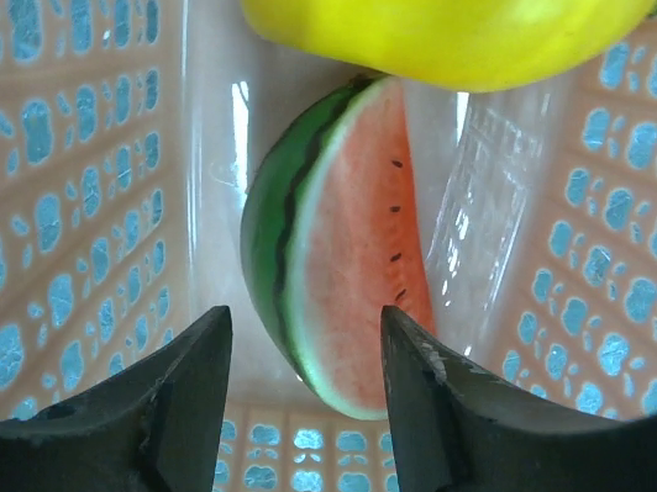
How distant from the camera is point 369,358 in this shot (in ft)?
0.592

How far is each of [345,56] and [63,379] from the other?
0.124m

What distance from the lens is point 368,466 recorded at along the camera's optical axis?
0.233 m

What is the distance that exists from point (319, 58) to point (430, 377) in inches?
5.48

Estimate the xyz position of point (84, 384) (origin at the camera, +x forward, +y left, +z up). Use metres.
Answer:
(0.142, 0.074, -0.042)

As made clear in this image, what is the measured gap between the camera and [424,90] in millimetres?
196

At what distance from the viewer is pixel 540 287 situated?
207 mm

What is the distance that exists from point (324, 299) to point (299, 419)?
11.5 centimetres

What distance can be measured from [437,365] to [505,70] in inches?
3.69

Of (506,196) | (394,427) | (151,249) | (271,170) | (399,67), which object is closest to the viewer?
(394,427)

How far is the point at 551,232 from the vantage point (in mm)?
202

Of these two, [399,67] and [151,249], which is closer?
[399,67]

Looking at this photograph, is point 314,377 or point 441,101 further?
point 441,101

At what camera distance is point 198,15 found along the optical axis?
0.177 metres

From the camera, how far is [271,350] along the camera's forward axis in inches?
9.87

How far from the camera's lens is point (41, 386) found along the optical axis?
0.121 meters

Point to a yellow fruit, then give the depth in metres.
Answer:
[452, 11], 0.126 metres

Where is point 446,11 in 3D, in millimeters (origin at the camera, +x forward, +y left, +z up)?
(126, -31, 61)

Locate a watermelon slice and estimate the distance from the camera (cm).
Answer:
(341, 276), 16.3 cm
